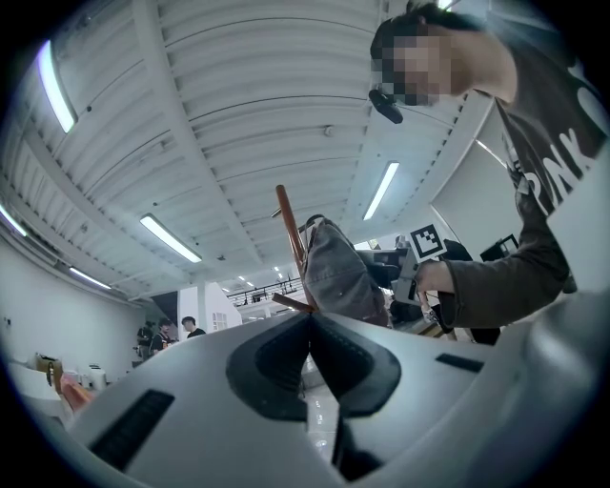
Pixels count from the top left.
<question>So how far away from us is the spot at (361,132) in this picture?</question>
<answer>roughly 143.6 cm</answer>
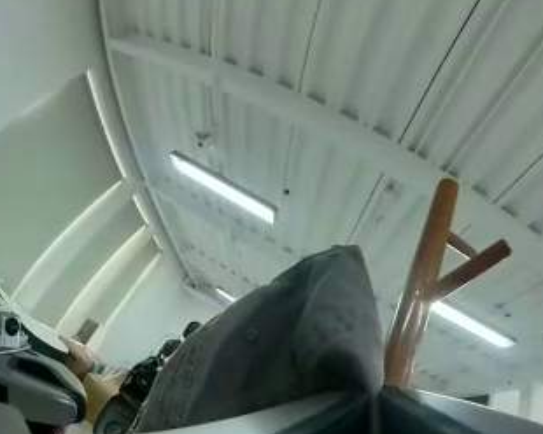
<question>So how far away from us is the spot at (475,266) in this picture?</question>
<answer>roughly 18.2 cm</answer>
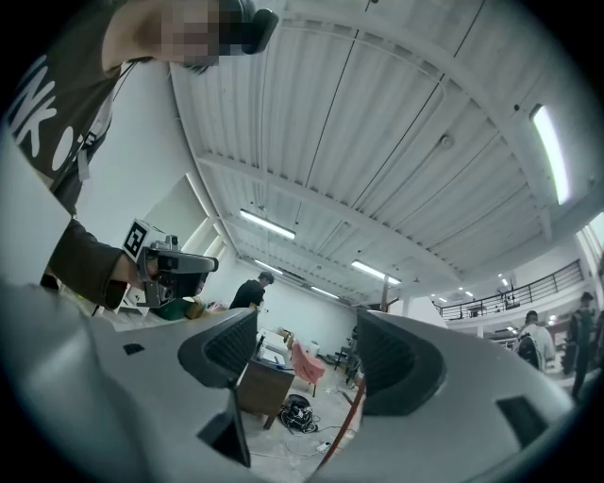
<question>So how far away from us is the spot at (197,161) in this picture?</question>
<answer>roughly 200.8 cm</answer>
